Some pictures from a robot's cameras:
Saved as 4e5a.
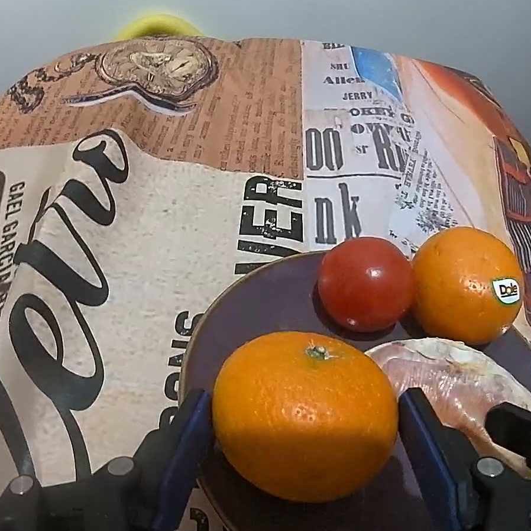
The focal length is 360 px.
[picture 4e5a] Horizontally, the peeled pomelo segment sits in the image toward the right.
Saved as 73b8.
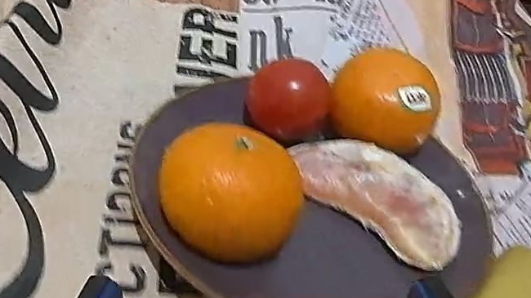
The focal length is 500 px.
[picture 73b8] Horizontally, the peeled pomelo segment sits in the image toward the right.
